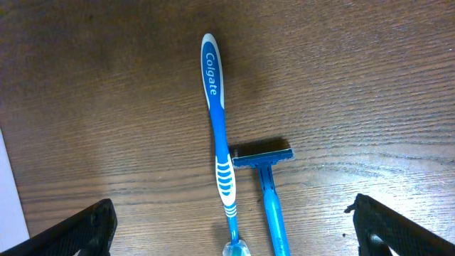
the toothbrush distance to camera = 15.8 centimetres
